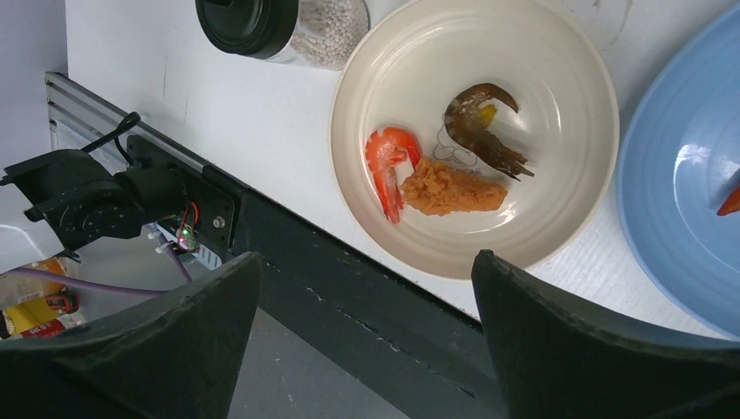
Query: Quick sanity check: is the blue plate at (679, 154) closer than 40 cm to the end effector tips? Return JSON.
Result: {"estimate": true}
